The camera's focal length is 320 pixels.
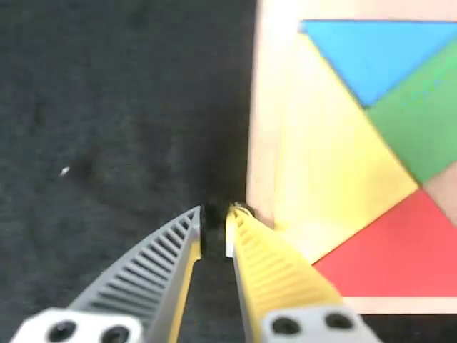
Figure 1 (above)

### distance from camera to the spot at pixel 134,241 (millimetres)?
131

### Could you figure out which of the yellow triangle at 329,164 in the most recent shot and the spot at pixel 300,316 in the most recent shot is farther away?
yellow triangle at 329,164 in the most recent shot

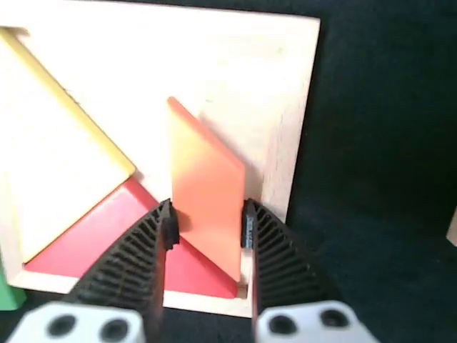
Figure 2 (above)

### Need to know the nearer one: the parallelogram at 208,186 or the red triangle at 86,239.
parallelogram

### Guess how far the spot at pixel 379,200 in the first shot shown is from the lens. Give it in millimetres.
120

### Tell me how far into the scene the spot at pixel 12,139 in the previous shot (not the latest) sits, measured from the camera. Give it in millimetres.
115

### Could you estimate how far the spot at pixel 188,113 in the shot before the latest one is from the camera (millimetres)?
112

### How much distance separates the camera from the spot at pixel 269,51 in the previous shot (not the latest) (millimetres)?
102

